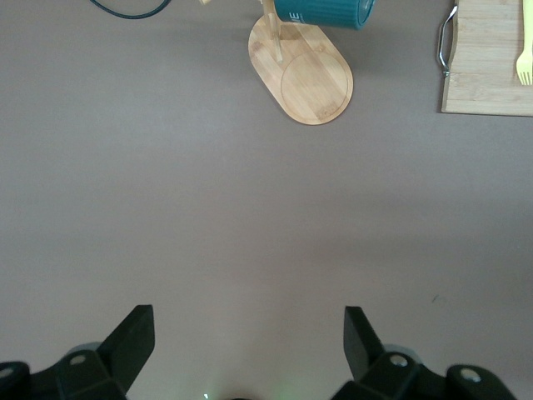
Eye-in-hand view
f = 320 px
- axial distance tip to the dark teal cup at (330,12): 21.7 cm
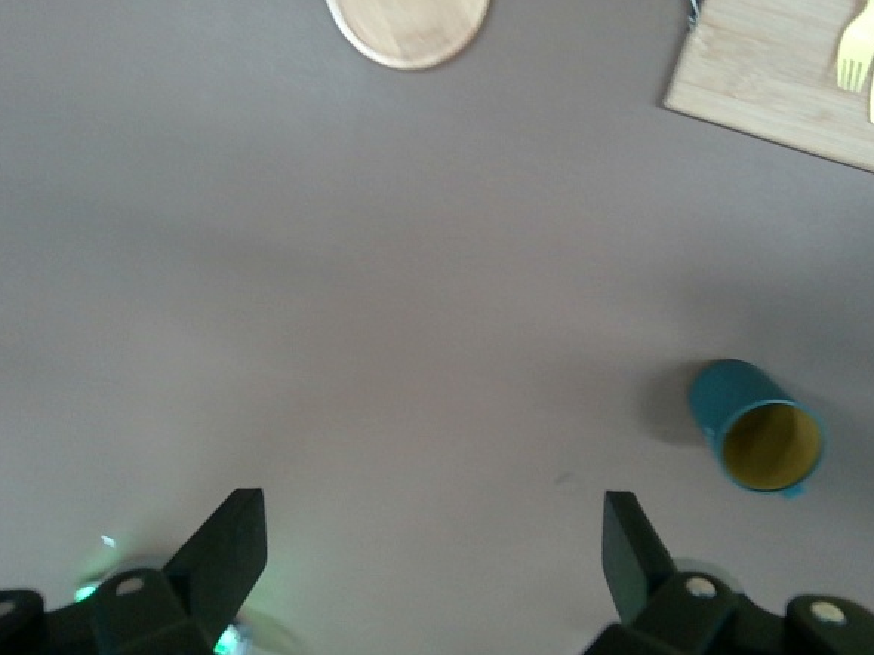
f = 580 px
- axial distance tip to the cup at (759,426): 34.6 cm
